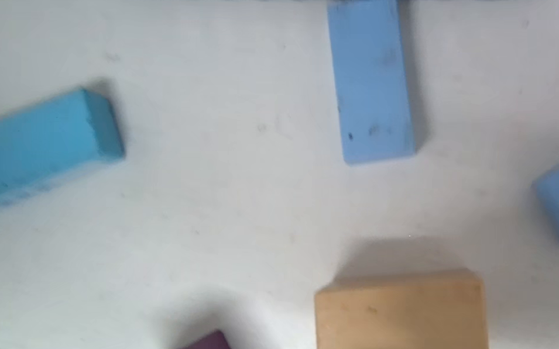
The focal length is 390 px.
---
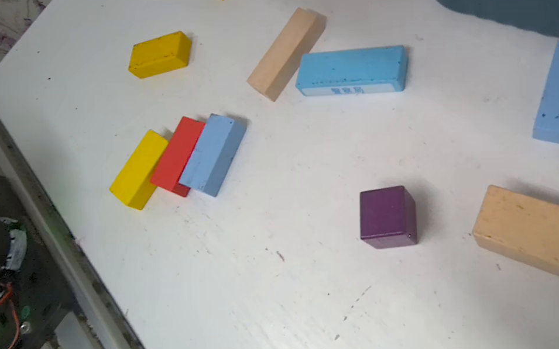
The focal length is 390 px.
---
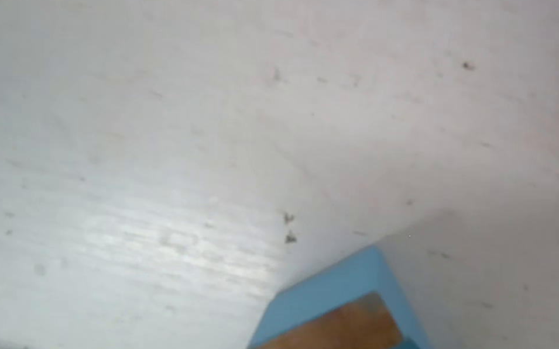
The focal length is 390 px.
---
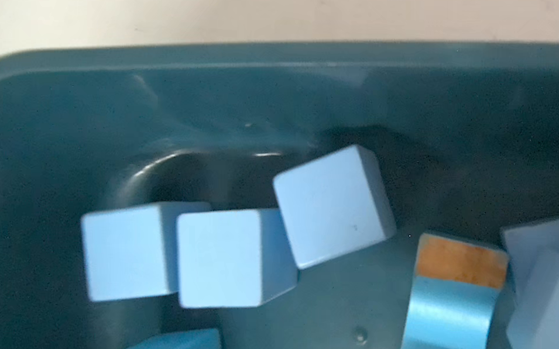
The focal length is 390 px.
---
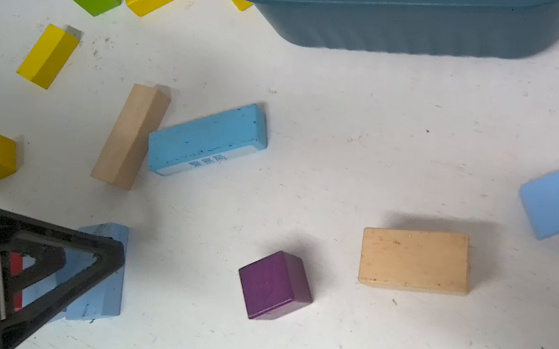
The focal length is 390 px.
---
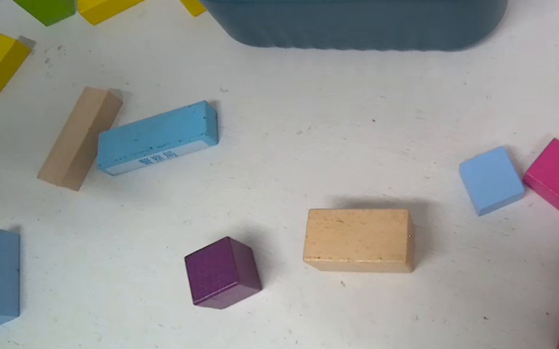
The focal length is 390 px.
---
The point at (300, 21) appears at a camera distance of 11.0in.
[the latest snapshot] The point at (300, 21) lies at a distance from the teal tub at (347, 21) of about 1.3in.
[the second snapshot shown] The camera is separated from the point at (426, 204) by 9.7in.
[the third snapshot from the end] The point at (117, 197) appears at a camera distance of 7.3in.
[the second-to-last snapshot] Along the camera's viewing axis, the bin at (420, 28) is 9.2in out.
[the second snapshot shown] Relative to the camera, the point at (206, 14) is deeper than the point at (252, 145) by 3.6in.
